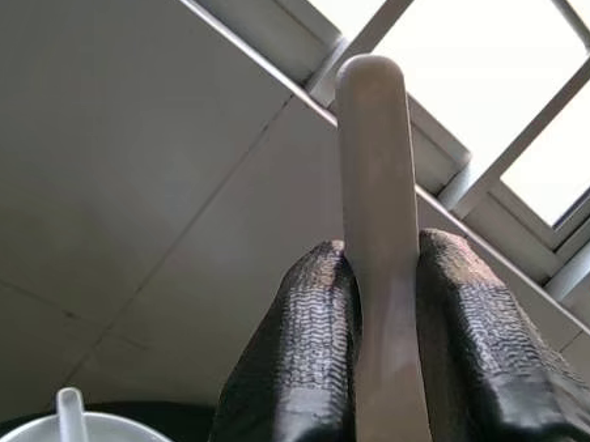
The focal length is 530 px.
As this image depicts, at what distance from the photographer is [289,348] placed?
6.3 cm

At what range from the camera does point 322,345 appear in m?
0.063

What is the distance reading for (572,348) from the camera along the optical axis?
2.034ft

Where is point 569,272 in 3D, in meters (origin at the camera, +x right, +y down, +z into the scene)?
(0.325, 0.061, 0.603)

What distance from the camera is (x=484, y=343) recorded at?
6.1 centimetres

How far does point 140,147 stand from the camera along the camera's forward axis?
0.372 m

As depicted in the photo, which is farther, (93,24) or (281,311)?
(93,24)

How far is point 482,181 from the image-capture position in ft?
1.668

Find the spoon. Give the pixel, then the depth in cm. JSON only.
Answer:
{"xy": [374, 251], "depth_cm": 9.5}

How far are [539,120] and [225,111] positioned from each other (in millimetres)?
323

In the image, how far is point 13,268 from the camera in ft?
1.279

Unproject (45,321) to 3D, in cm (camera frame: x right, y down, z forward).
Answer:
(-18.8, 7.5, 41.1)

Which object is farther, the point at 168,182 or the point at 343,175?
the point at 168,182

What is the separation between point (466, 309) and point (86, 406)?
44.6 cm

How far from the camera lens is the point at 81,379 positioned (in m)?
0.436

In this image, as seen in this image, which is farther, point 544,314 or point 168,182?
point 544,314
